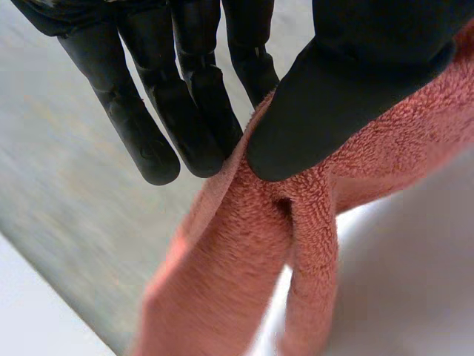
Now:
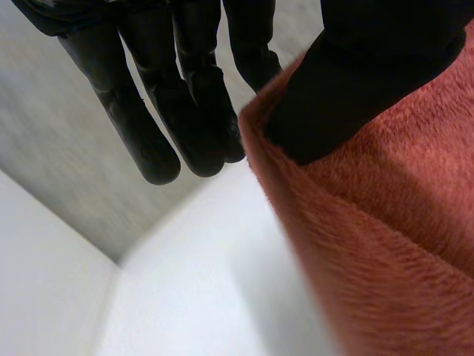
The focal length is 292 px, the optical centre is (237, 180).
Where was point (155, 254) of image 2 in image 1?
out of view
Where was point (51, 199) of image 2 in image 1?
[91, 315]
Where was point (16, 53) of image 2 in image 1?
[78, 185]
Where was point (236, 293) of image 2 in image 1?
out of view
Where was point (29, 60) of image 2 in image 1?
[87, 190]
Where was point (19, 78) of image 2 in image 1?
[78, 206]
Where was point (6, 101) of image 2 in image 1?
[65, 226]
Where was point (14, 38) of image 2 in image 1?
[79, 174]
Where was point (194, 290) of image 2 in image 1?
out of view
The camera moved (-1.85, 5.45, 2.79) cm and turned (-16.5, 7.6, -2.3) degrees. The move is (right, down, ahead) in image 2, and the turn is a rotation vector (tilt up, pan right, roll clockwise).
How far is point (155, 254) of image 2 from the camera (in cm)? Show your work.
Same point in image 1: out of view, so can't triangulate
Depth by eye: about 52.2 cm
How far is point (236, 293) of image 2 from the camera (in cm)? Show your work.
Same point in image 1: out of view, so can't triangulate
Depth by eye: about 28.4 cm
